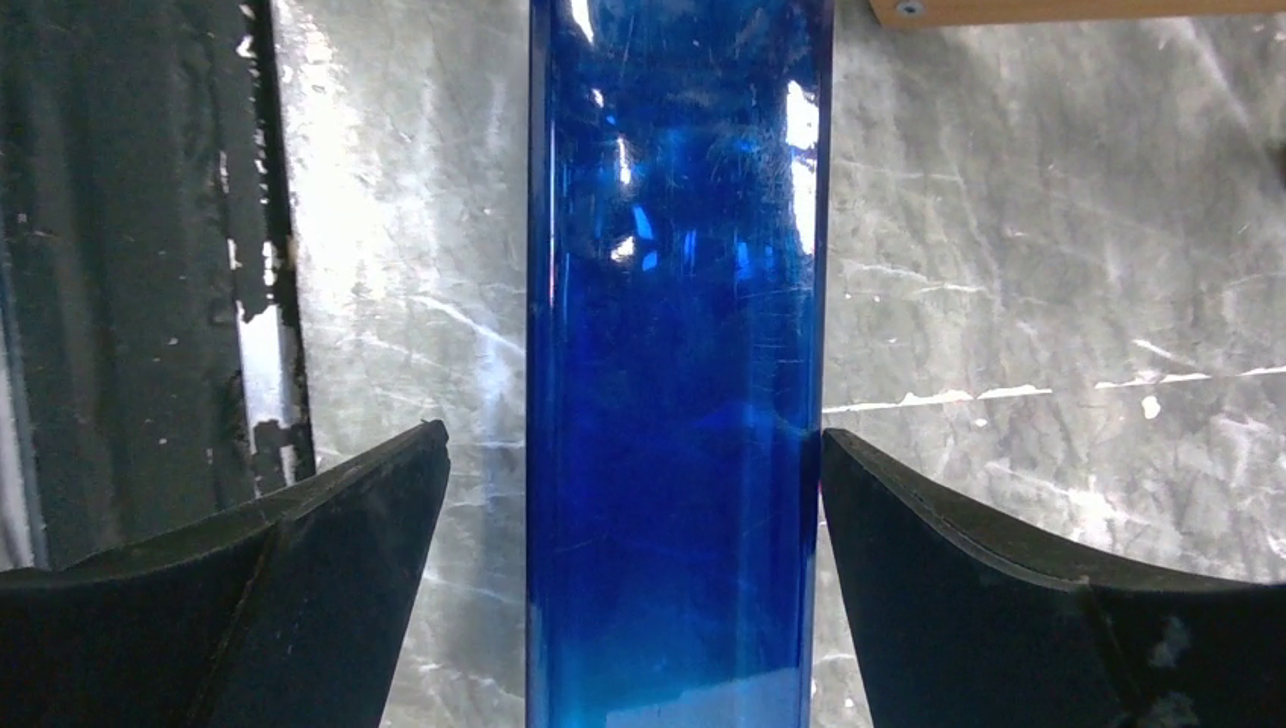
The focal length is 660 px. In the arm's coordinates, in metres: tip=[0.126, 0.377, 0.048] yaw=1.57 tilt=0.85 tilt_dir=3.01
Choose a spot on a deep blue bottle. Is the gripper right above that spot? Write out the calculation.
Deep blue bottle: at (681, 84)
Where the gripper would land: (629, 443)
Error right in the picture ≈ 0.010 m
Error up in the picture ≈ 0.076 m
Picture right, in the arm's axes = (cos(yaw), sin(yaw)) = (cos(1.57), sin(1.57)) = (0.001, 1.000)
Picture up, in the arm's axes = (-sin(yaw), cos(yaw)) = (-1.000, 0.001)
Move = error right × picture right + error up × picture up = 0.010 × (0.001, 1.000) + 0.076 × (-1.000, 0.001) = (-0.076, 0.010) m
New position = tip + move = (0.126, 0.377) + (-0.076, 0.010) = (0.050, 0.387) m
Distance to move = √((-0.076)² + 0.010²) = 0.077 m
Lined up (within 0.02 m)? 0.077 ≥ 0.02, so no
